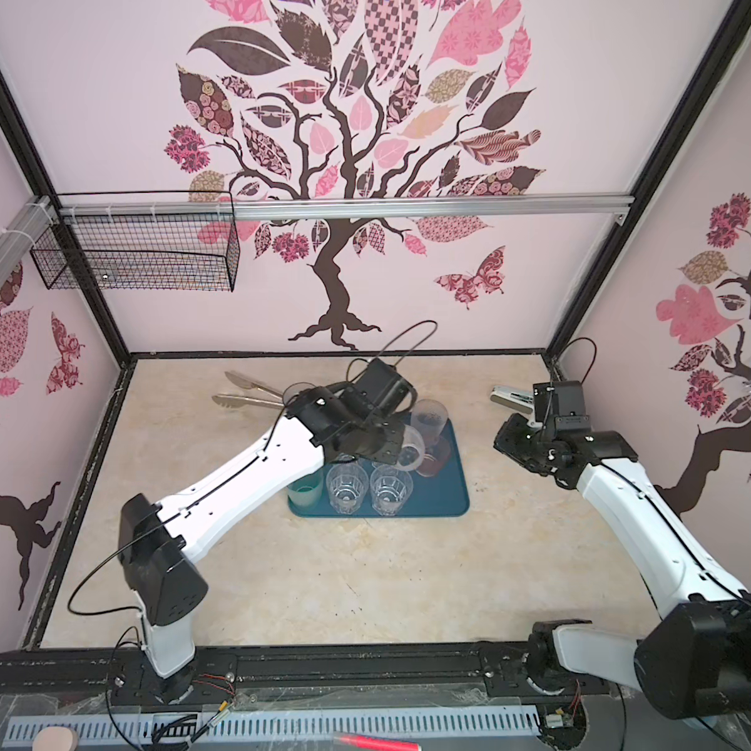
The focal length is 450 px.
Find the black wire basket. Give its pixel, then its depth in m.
(107, 238), 0.952 m
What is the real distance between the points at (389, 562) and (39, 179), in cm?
99.5
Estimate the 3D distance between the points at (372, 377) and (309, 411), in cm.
10.1
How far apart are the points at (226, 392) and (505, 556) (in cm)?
73.3
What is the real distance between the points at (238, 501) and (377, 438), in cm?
24.3
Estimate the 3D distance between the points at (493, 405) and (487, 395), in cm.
2.7
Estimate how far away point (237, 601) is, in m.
0.84
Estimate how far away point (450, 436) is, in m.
1.05
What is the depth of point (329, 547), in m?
0.90
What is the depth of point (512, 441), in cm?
75.0
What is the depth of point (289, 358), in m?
1.24
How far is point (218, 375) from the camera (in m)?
1.19
